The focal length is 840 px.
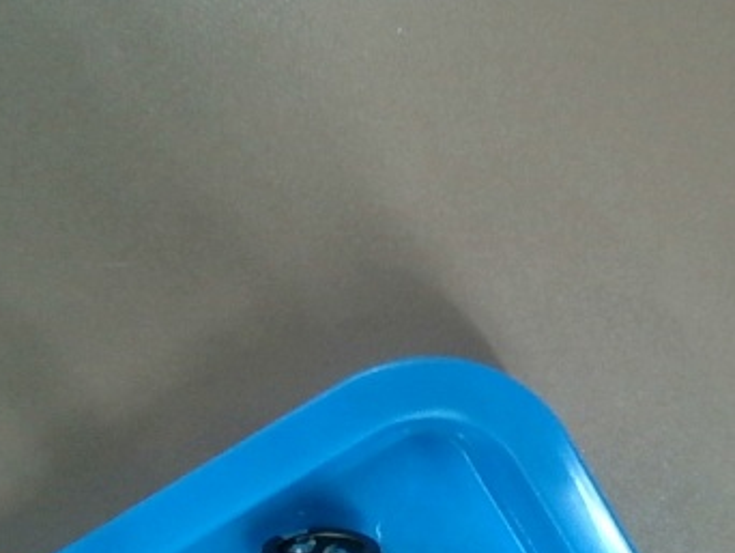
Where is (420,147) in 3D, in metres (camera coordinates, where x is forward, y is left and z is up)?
(0.209, -0.013, 0.031)

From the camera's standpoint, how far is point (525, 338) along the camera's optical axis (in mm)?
211

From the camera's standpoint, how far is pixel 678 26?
0.675 ft

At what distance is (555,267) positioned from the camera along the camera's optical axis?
21.0 cm

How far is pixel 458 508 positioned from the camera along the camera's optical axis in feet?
0.697

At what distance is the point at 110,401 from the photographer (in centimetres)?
21.5

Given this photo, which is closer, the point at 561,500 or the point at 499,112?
the point at 561,500

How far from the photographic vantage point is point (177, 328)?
213mm

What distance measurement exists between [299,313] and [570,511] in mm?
82

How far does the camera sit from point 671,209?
208mm

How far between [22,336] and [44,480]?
0.037 metres

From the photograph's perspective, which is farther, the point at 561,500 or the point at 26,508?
the point at 26,508

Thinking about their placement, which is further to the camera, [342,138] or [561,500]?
[342,138]

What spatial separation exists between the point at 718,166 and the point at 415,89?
0.257 feet

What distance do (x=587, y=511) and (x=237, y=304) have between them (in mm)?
99

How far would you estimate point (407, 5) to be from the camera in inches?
8.16

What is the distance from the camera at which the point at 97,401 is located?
0.704ft

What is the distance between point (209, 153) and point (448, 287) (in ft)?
0.217

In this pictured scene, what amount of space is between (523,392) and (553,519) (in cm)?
3.1

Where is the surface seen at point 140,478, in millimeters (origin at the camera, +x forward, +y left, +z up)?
(216, 58, -52)

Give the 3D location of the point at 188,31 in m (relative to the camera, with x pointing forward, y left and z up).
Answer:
(0.209, 0.041, 0.057)
